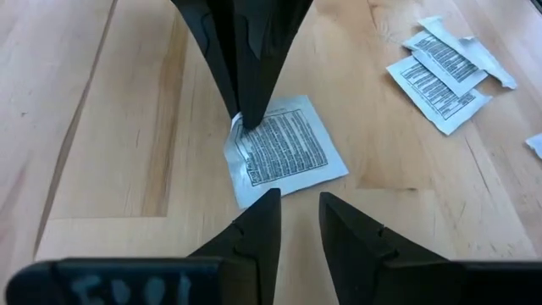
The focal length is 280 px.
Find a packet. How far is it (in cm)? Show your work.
Location: (281, 150)
Edge pixels: (227, 165), (326, 131)
Size in pixels = √((326 − 227)² + (165 − 131)²) = 105 px
Physical size ≈ 5.5 cm
Depth = focal length × physical size ÷ size in pixels = 280 × 5.5 ÷ 105 = 14.7 cm
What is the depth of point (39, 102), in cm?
12.5
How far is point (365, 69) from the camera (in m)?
0.18
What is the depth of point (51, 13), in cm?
15.1
